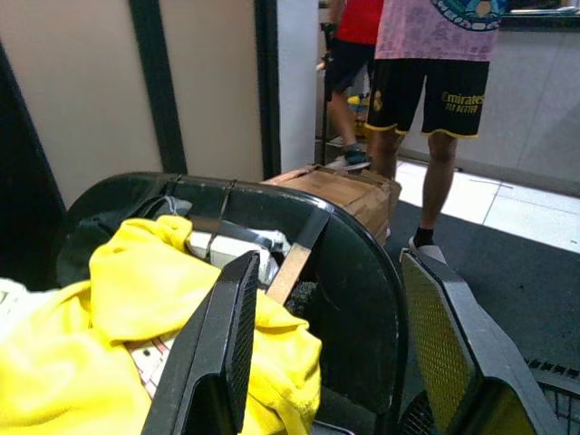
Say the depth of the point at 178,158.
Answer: Approximately 891 millimeters.
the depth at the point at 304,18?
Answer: Approximately 1021 millimeters.
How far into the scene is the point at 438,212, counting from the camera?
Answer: Approximately 1283 millimeters.
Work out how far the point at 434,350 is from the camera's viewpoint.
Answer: Approximately 85 millimeters.
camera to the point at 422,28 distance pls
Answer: Approximately 965 millimeters.
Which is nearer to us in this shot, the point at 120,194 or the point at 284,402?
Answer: The point at 284,402.
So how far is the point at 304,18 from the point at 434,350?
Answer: Approximately 1097 millimeters.
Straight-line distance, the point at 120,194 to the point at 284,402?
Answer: Approximately 299 millimeters.
